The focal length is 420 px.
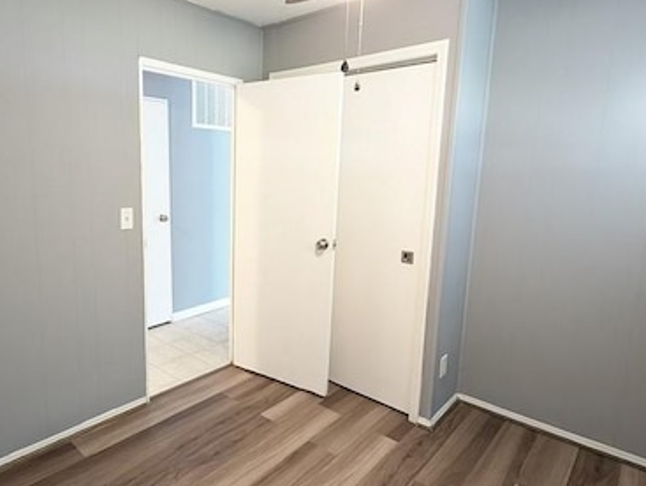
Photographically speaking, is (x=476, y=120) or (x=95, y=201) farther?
(x=476, y=120)

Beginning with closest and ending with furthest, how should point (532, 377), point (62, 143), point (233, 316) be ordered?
point (62, 143) < point (532, 377) < point (233, 316)

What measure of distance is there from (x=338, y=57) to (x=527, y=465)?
234cm

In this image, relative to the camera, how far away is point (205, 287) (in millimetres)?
4091

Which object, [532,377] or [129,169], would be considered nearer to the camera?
[129,169]

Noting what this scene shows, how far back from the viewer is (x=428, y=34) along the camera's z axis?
2.20 metres

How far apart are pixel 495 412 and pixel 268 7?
2.68m

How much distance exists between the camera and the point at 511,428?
252cm

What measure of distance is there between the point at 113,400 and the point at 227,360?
0.96 meters

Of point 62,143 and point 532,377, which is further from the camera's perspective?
point 532,377

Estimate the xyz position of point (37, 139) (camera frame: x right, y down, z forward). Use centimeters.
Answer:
(-127, -46, 170)

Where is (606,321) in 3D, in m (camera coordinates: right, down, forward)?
(1.32, 0.37, 2.29)

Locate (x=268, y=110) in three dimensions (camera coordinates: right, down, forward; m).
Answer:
(-0.36, -0.83, 2.57)

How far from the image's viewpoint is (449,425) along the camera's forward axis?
8.21ft

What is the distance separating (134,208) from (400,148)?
147 cm

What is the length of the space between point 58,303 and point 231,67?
173 cm

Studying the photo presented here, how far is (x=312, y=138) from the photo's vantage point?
96.6 inches

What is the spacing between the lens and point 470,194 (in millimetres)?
2484

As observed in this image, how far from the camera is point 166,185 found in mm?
3581

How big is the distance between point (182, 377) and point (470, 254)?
6.47 feet

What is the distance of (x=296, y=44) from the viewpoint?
2.67m

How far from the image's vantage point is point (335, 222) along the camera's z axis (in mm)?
2520

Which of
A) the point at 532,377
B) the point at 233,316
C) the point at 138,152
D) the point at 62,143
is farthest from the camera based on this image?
the point at 233,316
